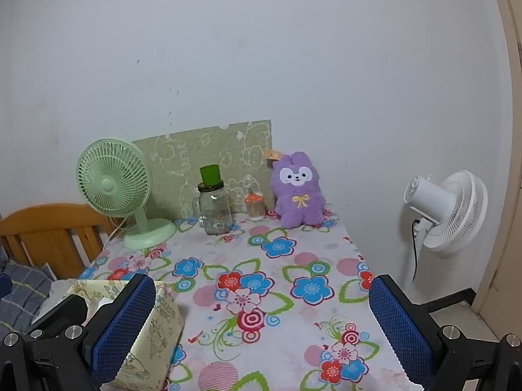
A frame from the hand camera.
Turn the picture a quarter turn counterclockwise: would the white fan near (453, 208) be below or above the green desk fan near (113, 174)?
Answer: above
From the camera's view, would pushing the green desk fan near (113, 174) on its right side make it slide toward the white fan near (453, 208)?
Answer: no
